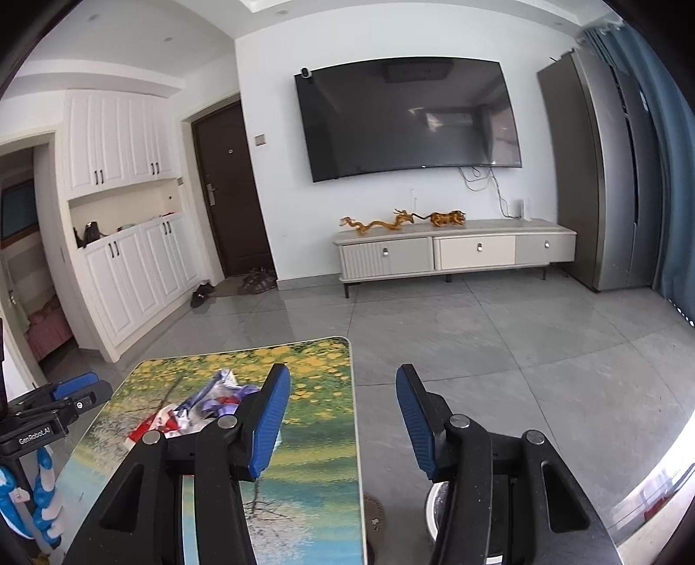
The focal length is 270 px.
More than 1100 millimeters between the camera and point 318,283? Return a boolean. True
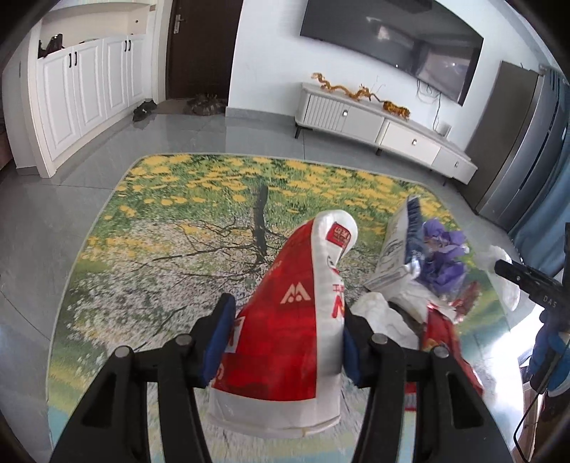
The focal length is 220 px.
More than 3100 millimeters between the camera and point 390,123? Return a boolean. False
